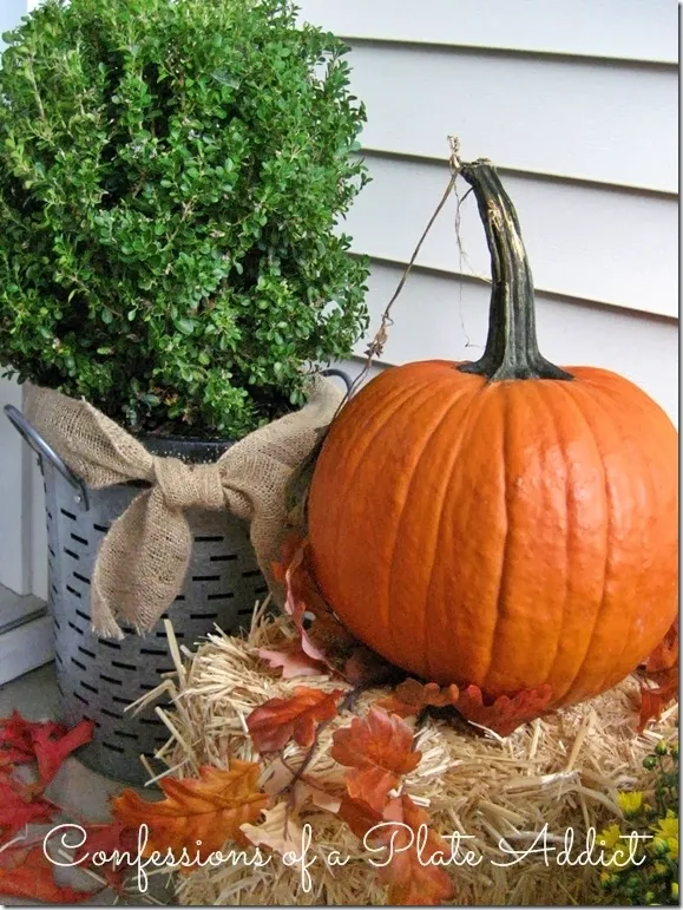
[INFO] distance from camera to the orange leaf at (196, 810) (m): 1.060
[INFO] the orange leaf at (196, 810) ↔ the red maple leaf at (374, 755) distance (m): 0.149
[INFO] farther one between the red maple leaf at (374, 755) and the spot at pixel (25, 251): spot at pixel (25, 251)
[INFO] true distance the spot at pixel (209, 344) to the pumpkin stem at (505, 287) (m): 0.291
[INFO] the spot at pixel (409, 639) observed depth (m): 1.167
